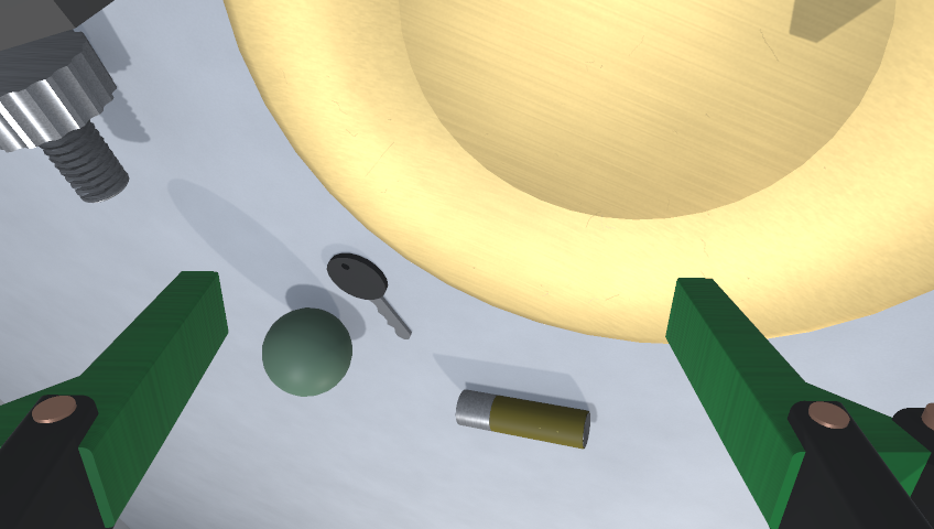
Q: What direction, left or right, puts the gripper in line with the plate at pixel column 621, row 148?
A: right
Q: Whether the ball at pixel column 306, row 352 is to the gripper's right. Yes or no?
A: no
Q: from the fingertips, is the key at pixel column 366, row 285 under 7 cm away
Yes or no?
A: no
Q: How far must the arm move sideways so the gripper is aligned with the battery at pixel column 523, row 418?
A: 0.033 m right
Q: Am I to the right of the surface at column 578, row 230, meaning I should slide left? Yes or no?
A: no
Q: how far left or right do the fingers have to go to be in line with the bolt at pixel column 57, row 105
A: 0.127 m left
